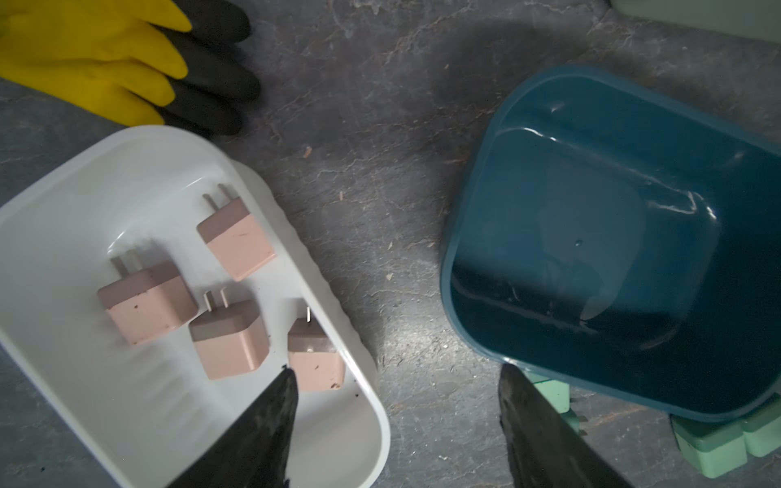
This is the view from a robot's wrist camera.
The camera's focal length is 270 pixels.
Looking at the gripper, is the white tray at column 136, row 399 off to its left or its right? Return JSON. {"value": "left"}
What is the vertical displacement of the white tray from the gripper axis in the gripper frame in m? Return JSON. Positive means up. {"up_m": -0.092}
As viewed from the wrist camera, by how much is the yellow-and-black glove above or below the gripper's line in m? Return JSON. Use signs: + is up. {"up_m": 0.106}
Determine the axial distance between the fingertips and the white tray. (Unit: m) Return JSON. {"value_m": 0.060}
How far ahead, along the approach direction, is the yellow-and-black glove from the gripper fingers in m? Return JSON. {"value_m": 0.145}
Tell me whether the yellow-and-black glove sits left of the fingers. Return JSON. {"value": true}
